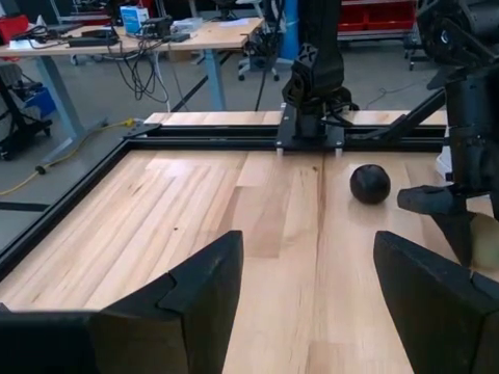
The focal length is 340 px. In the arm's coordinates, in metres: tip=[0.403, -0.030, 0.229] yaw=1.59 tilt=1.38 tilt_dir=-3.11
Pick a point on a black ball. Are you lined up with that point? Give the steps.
Black ball: pixel (370, 184)
Where the gripper would land, going straight down: below the picture
Offset right in the picture ≈ 0.109 m
Offset up in the picture ≈ 0.329 m
Picture right, in the arm's axes = (cos(yaw), sin(yaw)) = (cos(1.59), sin(1.59)) = (-0.019, 1.000)
Picture up, in the arm's axes = (-sin(yaw), cos(yaw)) = (-1.000, -0.019)
Move = offset right * picture right + offset up * picture up = 0.109 * (-0.019, 1.000) + 0.329 * (-1.000, -0.019) = (-0.331, 0.103) m
Target = tip + move = (0.403, -0.030) + (-0.331, 0.103) = (0.072, 0.073) m
Length of the move = sqrt((-0.331)^2 + 0.103^2) = 0.347 m
Lined up (within 0.02 m)? 0.347 >= 0.02, so no
